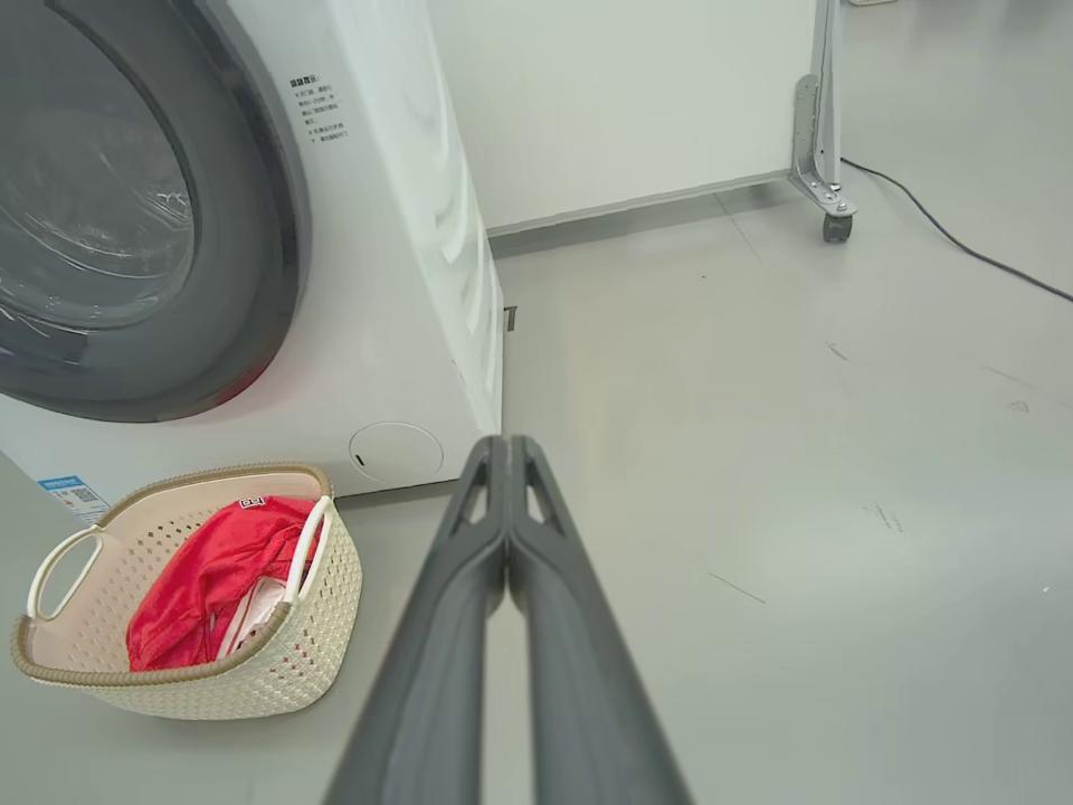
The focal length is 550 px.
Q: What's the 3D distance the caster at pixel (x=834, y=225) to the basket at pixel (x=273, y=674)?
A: around 97.4 centimetres
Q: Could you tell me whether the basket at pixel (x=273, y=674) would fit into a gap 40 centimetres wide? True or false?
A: true
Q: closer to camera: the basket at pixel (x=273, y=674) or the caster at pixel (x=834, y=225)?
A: the basket
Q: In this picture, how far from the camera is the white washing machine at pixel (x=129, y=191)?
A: around 47.1 centimetres
